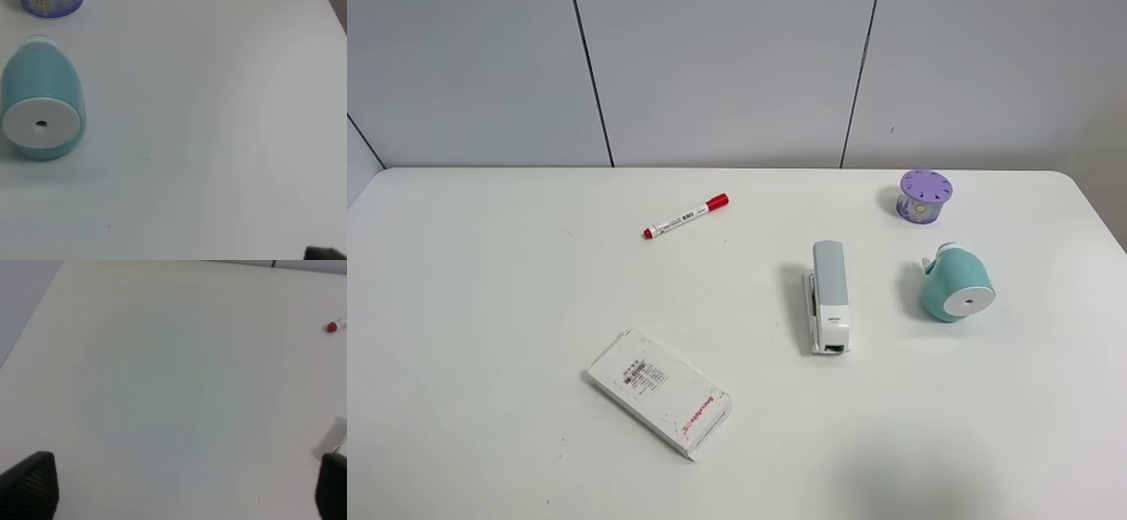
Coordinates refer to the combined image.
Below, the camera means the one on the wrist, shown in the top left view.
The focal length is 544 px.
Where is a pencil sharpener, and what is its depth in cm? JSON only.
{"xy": [40, 108], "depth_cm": 39.4}
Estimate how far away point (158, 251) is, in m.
0.41
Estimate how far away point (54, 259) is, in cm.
40.7
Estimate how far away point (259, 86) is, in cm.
50.7
